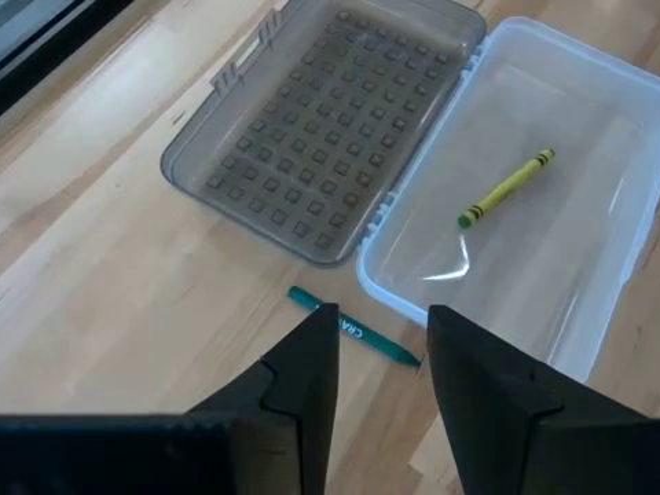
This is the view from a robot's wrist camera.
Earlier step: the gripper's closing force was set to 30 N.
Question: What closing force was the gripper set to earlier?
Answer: 30 N

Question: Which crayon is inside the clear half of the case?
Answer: The yellow-green crayon

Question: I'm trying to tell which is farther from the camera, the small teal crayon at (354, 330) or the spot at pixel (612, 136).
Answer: spot at pixel (612, 136)

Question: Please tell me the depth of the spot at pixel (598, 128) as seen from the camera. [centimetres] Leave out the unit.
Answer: 30.4

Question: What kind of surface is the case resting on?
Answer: A light wooden surface

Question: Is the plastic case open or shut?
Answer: The plastic case is open.

